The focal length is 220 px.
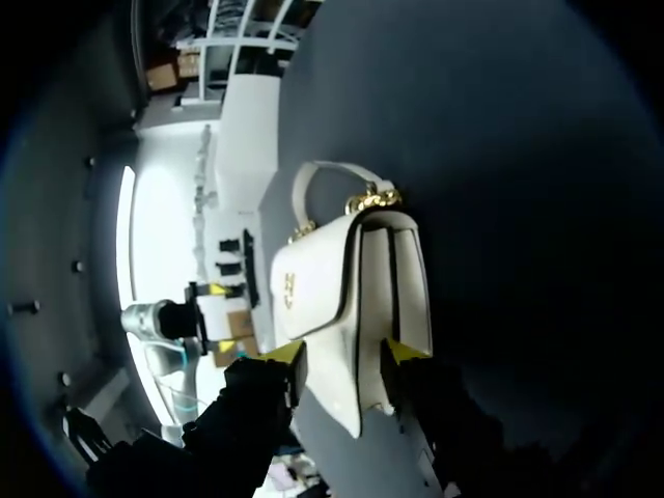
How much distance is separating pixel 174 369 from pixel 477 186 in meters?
0.684

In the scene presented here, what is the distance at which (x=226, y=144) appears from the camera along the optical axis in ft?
1.261

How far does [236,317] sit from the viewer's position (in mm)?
2291

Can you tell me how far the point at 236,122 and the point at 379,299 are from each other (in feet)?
1.654

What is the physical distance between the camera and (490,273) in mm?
88

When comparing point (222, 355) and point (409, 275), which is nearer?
point (409, 275)

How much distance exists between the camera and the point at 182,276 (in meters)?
2.181

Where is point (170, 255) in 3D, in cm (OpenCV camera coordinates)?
(-213.7, -2.3, 212.4)

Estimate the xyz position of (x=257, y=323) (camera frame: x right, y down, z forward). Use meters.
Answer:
(-0.995, 0.768, 2.365)

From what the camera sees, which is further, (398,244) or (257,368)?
(398,244)

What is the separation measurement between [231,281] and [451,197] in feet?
7.861

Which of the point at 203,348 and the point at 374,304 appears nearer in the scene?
the point at 374,304

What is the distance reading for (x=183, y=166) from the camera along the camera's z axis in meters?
2.163

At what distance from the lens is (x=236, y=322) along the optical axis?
228.3 centimetres

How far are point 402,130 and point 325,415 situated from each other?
0.418 metres

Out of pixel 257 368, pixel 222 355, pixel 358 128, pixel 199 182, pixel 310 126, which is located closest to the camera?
pixel 257 368

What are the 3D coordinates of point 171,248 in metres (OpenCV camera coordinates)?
(-2.127, -0.114, 2.133)

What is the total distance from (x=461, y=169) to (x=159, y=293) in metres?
3.069

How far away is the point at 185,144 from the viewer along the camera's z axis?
2164 mm

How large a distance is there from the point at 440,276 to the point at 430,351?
45 millimetres

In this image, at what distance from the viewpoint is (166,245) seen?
209.9cm

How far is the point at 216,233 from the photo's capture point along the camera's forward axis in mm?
2398

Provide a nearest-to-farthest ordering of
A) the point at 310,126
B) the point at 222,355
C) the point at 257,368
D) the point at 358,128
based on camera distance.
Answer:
the point at 257,368, the point at 358,128, the point at 310,126, the point at 222,355
